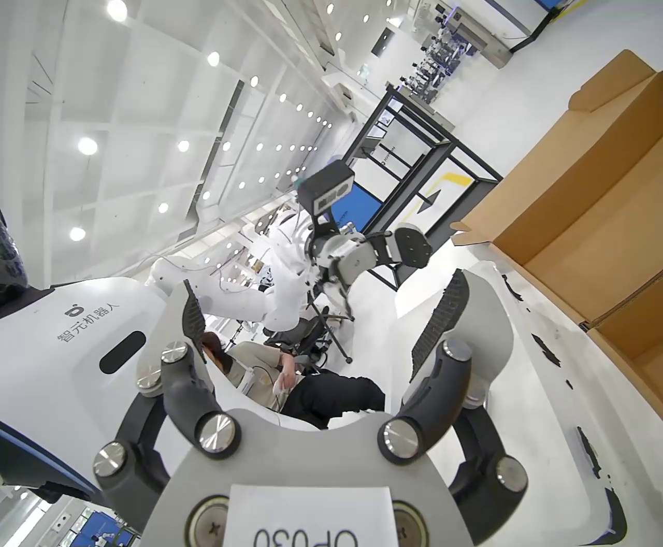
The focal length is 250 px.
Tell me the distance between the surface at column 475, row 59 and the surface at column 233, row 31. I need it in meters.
Roughly 3.73 meters.

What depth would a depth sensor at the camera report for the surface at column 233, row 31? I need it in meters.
Roughly 3.42 meters.

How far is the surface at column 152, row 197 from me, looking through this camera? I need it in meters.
Roughly 3.93 meters.

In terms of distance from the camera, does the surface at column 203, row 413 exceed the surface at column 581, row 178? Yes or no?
No.

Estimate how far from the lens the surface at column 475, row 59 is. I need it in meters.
Roughly 3.71 meters.

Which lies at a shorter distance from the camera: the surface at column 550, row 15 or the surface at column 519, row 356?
The surface at column 519, row 356.

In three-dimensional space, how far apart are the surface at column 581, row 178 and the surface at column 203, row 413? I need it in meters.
Roughly 0.51 meters.

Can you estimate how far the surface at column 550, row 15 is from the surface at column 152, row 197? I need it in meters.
Roughly 5.85 meters.

